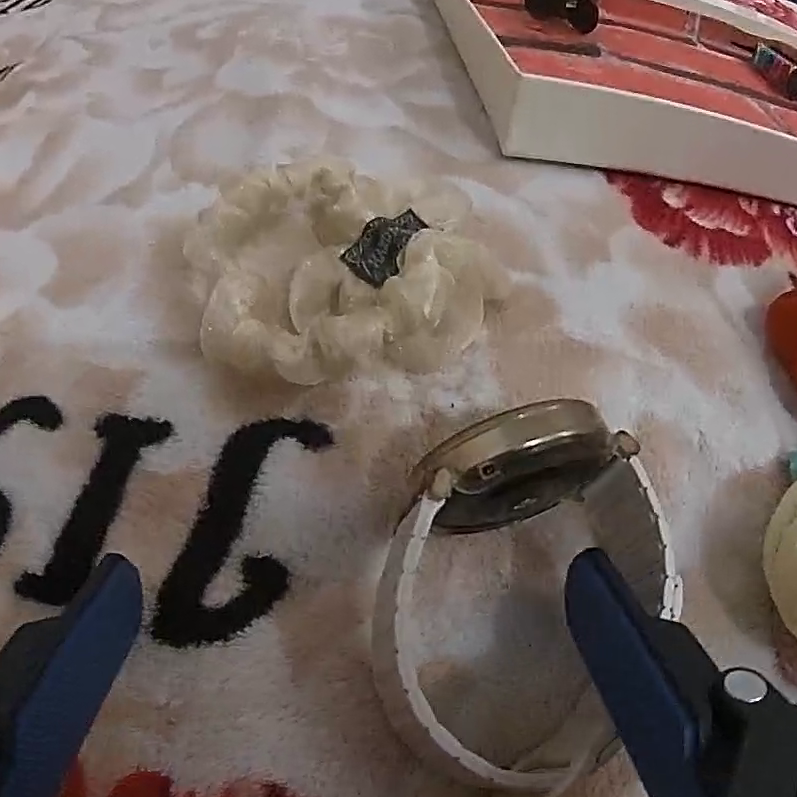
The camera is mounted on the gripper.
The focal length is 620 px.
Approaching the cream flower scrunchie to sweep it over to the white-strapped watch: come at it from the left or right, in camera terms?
left
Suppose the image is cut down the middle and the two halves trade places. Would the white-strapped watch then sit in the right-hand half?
no
